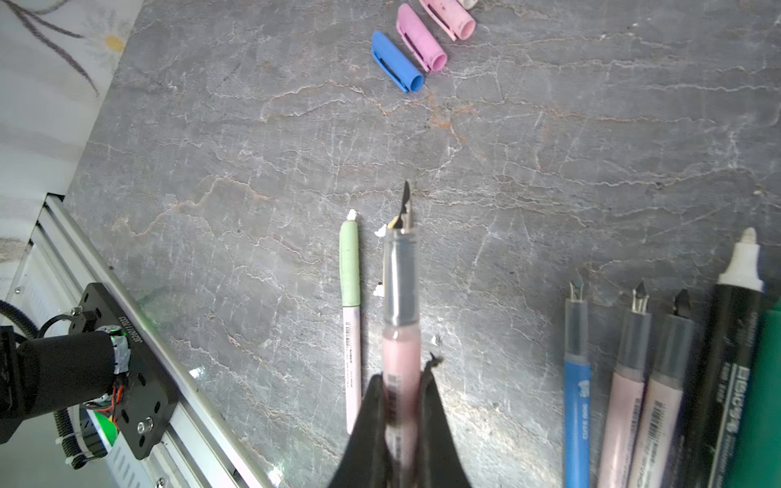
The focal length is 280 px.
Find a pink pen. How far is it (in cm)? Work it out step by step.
Location: (402, 314)
Opposite edges: (383, 334), (420, 334)
Span in the image = 420 - 383 = 37 px
Physical span ~ 1.1 cm
Depth = focal length * physical span / span in the image = 280 * 1.1 / 37 = 8.3 cm
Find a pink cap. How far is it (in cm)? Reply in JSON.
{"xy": [421, 43], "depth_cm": 20.1}
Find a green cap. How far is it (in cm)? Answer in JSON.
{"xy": [348, 234], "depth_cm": 20.3}
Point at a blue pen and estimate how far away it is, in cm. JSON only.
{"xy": [576, 309], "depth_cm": 14.9}
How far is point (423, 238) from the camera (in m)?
0.193
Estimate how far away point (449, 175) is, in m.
0.192
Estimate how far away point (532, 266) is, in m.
0.166
